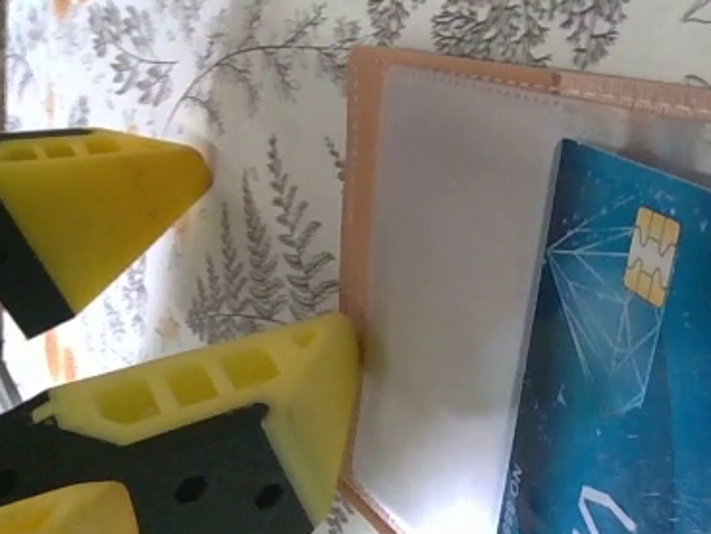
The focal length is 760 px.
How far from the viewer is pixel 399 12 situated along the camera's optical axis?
0.158 meters

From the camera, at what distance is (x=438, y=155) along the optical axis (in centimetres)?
15.0

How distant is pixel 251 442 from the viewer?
13.7 cm

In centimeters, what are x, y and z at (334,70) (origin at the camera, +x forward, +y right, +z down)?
(18.0, -0.5, -4.7)

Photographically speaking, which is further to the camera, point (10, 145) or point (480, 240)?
point (10, 145)

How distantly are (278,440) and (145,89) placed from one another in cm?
19.3

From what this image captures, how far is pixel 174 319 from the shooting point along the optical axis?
279 mm

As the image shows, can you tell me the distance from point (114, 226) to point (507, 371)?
145mm

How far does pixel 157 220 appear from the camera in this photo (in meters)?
0.243

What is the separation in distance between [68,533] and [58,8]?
37.3 centimetres

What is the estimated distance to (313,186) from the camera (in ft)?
0.631

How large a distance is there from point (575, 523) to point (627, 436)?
0.063ft

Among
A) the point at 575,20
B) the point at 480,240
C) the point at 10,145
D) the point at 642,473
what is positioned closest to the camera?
the point at 642,473

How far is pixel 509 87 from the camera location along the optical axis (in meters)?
0.132

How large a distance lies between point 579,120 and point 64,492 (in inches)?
3.58

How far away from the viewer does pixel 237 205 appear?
229 mm

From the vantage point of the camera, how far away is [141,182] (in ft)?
0.768

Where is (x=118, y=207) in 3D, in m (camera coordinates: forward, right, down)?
(0.234, -0.072, -0.018)

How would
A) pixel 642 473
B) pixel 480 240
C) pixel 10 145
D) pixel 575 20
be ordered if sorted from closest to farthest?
pixel 642 473 < pixel 575 20 < pixel 480 240 < pixel 10 145

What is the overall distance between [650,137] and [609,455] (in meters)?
0.047

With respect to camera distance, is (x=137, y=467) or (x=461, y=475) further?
(x=461, y=475)

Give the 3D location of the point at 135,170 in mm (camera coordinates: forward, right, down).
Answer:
(231, -66, -29)
